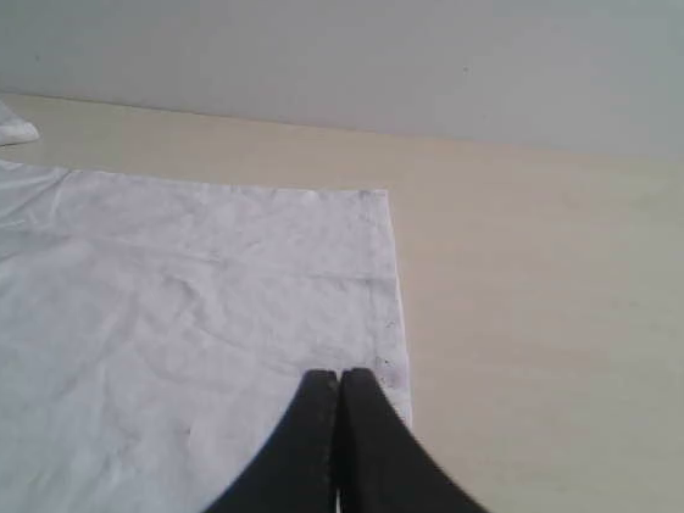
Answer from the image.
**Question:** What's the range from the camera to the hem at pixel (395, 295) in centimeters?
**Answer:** 43.6

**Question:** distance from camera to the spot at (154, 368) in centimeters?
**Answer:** 35.5

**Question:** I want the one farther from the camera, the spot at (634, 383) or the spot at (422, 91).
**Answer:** spot at (422, 91)

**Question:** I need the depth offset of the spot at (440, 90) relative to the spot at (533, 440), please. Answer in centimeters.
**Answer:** 29.2

